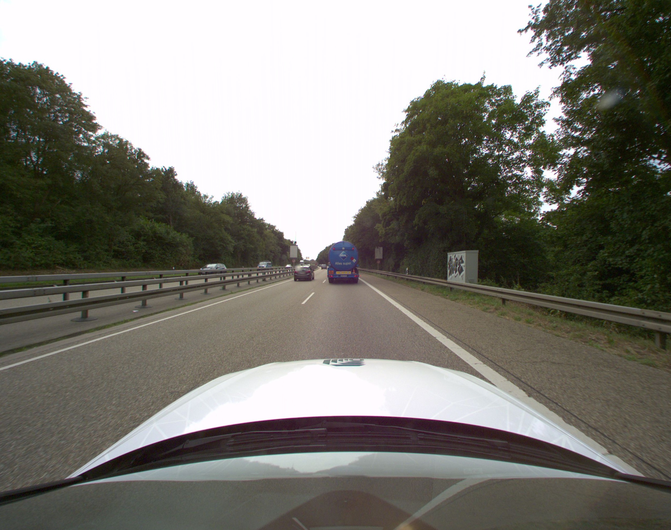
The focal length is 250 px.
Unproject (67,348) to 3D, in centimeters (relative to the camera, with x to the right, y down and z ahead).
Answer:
(-511, 157, 470)

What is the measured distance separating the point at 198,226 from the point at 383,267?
3429 cm

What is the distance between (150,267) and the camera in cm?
3251

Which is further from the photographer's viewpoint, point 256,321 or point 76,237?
point 76,237

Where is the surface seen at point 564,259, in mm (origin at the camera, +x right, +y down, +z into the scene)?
(10745, -190, 12038)

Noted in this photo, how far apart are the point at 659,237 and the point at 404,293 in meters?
8.44

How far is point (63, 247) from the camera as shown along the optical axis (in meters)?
22.3

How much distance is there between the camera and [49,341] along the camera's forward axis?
521 cm

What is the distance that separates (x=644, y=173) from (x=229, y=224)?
1940 inches

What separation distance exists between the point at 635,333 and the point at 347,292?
33.7ft

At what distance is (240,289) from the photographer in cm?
1502

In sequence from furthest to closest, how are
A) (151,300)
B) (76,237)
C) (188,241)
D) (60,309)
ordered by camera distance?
(188,241) → (76,237) → (151,300) → (60,309)

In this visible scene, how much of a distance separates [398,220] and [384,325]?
17284 mm

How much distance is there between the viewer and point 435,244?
62.1 feet

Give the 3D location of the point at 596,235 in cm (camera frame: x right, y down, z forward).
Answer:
(952, -103, 931)

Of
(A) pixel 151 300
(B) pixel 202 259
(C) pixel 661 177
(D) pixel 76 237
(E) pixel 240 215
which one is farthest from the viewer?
(E) pixel 240 215

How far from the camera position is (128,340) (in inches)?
206

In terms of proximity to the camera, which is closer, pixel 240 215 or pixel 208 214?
pixel 208 214

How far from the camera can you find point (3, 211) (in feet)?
62.9

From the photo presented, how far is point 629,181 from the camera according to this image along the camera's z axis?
7.48 meters

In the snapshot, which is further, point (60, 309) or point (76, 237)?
point (76, 237)

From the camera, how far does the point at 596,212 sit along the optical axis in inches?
364

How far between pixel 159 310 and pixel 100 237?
25.3m
